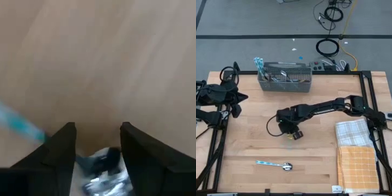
1. In the end effector's frame, what is the left/right and up/down move toward the blue handle at <12, 122>?
Left 48 mm, up 8 mm
